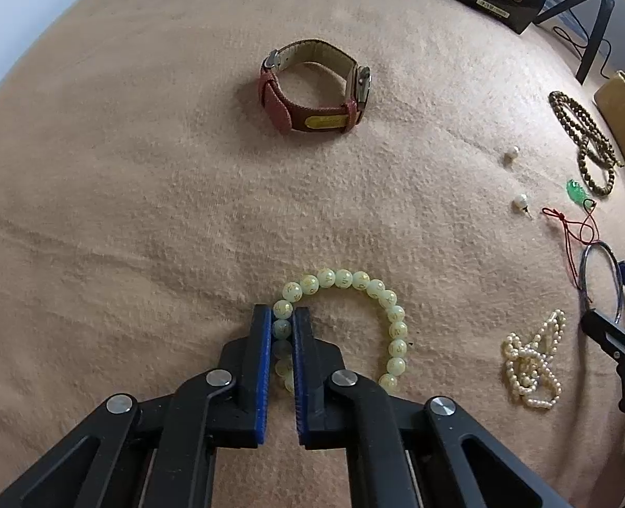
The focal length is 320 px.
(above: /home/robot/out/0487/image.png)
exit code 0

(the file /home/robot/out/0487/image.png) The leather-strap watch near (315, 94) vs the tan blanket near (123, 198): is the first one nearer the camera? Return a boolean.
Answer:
false
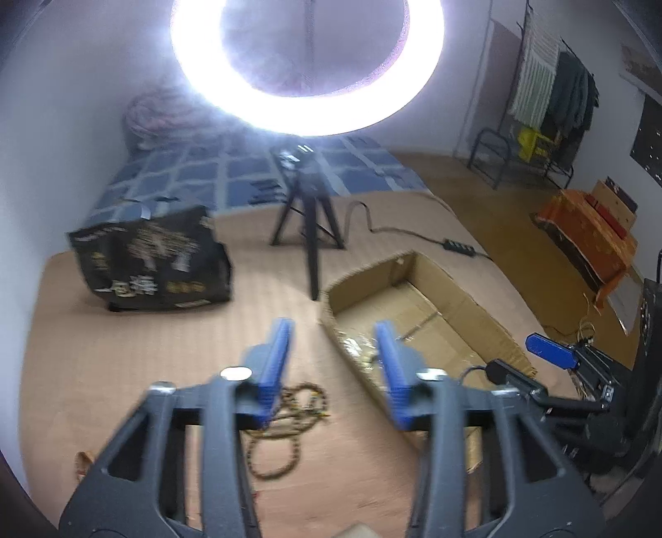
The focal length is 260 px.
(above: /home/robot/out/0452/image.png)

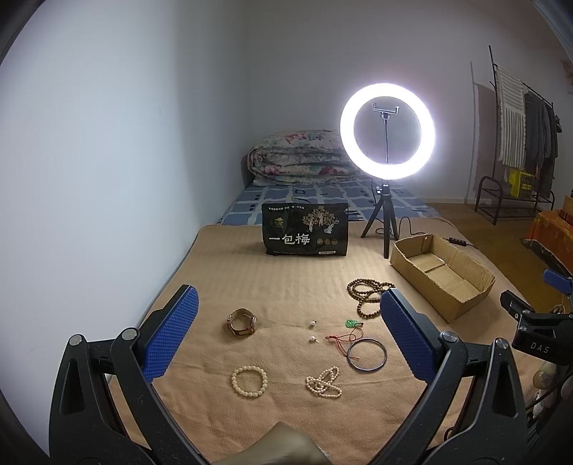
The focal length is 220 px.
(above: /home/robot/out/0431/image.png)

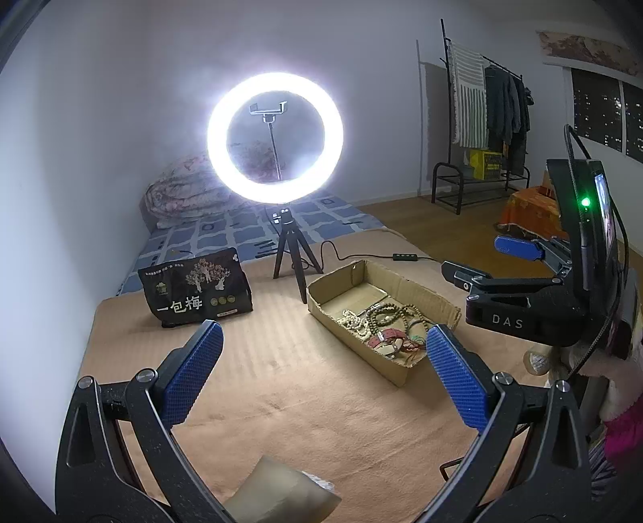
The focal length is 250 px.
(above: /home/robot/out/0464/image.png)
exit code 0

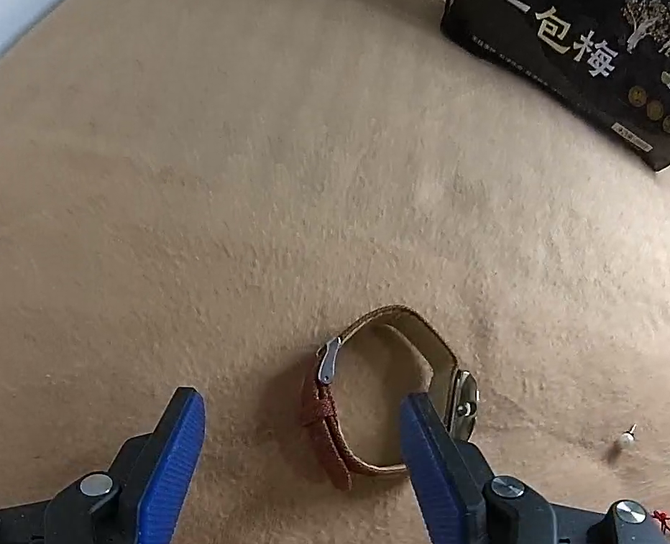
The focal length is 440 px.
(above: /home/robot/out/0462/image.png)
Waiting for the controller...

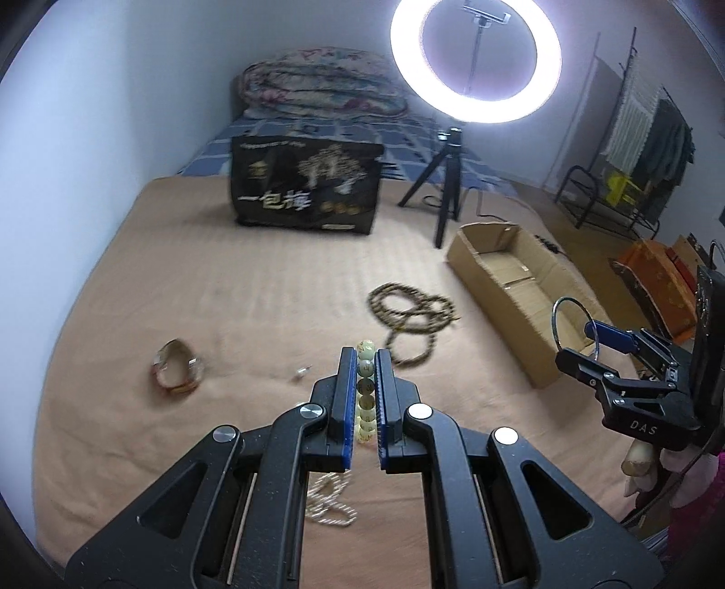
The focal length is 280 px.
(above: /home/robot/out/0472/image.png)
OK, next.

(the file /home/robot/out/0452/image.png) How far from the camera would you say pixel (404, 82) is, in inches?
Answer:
Somewhere near 8.3 in.
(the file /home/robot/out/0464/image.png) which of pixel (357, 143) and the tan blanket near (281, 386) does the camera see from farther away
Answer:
Pixel (357, 143) is further.
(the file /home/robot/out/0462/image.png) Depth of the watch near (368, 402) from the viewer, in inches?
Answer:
It's roughly 6.0 in from the lens.
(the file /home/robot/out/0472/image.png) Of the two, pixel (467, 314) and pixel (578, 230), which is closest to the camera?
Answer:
Pixel (467, 314), I think.
